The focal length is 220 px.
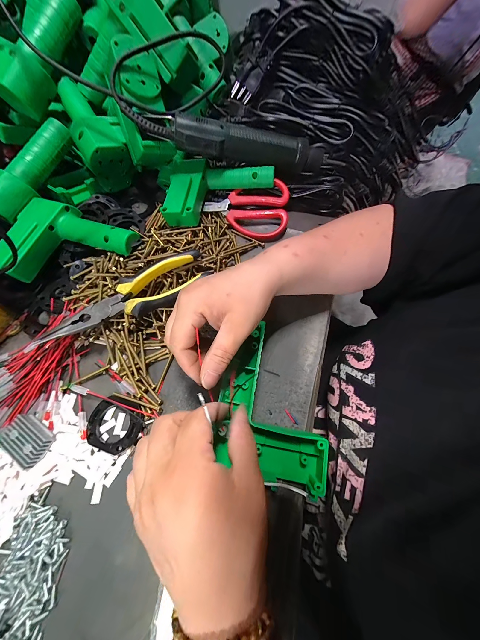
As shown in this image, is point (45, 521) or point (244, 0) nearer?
point (45, 521)

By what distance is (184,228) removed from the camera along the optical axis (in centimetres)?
31.6

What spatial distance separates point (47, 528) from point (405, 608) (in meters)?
0.28

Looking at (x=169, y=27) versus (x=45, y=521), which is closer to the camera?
(x=45, y=521)

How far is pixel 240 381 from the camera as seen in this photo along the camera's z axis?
0.749ft

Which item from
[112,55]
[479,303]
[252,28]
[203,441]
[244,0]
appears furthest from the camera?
[244,0]

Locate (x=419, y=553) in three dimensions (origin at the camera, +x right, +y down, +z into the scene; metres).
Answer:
(0.111, 0.144, 0.138)

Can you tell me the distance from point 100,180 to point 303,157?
0.997 feet

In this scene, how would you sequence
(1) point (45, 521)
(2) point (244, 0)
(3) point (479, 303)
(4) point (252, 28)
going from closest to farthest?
(3) point (479, 303)
(1) point (45, 521)
(4) point (252, 28)
(2) point (244, 0)

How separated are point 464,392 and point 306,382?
0.12 m

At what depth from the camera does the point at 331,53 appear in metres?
0.34

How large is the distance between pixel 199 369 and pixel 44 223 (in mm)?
275

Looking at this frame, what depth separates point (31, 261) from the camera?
0.887ft

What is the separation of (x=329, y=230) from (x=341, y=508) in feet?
0.85

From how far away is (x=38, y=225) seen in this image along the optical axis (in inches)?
10.86

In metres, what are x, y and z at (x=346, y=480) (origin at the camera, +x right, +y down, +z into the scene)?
(0.092, 0.140, 0.194)

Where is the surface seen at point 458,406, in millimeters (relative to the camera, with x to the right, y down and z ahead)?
(155, 61, 159)

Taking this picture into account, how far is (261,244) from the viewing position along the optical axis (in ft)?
1.06

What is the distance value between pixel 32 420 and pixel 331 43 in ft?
2.04

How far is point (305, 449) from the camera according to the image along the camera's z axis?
214mm

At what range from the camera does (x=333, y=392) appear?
0.25m

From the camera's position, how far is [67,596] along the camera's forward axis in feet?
0.61

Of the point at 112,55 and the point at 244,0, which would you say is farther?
the point at 244,0
